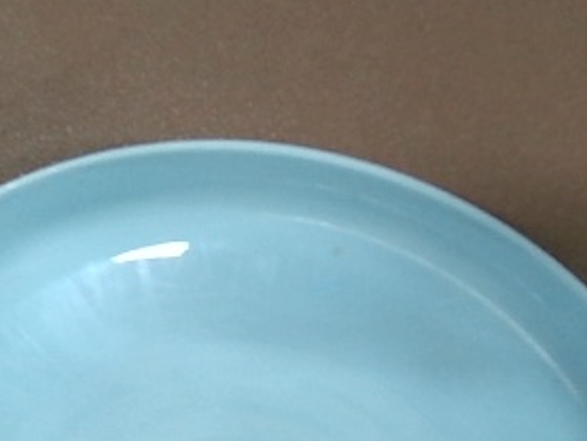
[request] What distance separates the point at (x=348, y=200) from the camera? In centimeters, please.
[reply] 14.4 cm.
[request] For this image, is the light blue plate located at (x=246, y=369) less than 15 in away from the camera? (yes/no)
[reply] Yes.
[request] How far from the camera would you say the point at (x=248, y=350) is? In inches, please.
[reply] 6.0 in.
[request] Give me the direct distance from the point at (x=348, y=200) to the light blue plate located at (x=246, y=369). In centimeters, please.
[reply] 3.7 cm.
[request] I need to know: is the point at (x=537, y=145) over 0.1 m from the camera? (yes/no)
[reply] Yes.
